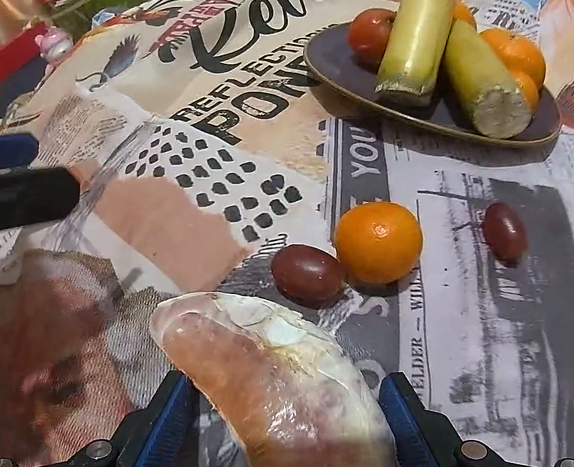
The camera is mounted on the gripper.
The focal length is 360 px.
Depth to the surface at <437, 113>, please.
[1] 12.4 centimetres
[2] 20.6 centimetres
2
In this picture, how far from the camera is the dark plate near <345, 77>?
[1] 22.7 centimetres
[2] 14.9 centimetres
1
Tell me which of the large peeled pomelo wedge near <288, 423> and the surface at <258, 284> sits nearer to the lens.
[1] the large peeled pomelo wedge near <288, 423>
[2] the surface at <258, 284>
1
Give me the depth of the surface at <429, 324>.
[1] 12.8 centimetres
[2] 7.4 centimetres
1
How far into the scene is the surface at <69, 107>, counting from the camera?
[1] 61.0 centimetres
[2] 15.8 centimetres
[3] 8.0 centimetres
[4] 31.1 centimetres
4
